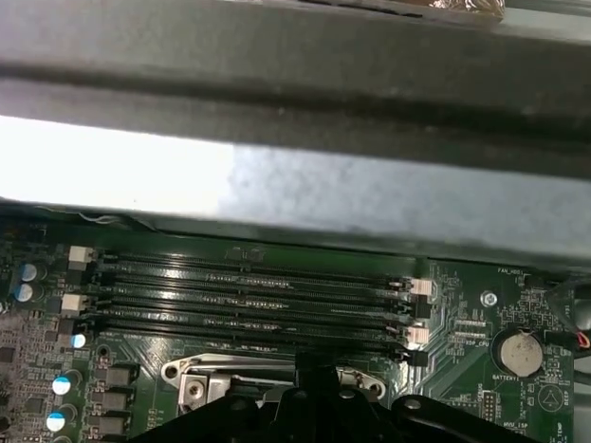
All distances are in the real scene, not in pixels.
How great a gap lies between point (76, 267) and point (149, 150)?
156 millimetres

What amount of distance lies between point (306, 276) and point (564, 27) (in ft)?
0.722

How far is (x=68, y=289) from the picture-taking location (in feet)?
0.534

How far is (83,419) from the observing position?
16.5 cm

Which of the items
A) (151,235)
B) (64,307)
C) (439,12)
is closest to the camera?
(64,307)

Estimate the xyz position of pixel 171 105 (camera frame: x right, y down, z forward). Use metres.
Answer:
(-0.010, -0.009, 0.031)

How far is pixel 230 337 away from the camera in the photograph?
172 millimetres

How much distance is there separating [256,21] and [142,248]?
0.163 metres

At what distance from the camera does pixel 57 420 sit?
0.156 metres

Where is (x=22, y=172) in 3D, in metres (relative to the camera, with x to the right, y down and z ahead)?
(-0.022, -0.004, 0.030)

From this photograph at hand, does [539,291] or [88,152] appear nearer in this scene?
[88,152]

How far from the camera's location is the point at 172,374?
0.170 meters

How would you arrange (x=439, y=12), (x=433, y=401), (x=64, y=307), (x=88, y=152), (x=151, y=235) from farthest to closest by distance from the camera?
(x=439, y=12) > (x=151, y=235) > (x=64, y=307) > (x=433, y=401) > (x=88, y=152)

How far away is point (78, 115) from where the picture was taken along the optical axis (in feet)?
0.099

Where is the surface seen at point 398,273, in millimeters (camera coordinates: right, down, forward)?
(49, 25, 179)

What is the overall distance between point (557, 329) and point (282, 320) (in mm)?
134

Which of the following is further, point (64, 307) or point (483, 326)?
point (483, 326)

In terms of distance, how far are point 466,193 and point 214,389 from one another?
16.1 centimetres

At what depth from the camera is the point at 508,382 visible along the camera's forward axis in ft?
0.583

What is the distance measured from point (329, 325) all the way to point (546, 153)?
15.2 cm

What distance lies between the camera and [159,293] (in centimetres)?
17.2

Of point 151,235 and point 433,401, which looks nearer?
point 433,401

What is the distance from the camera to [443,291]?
18.1cm
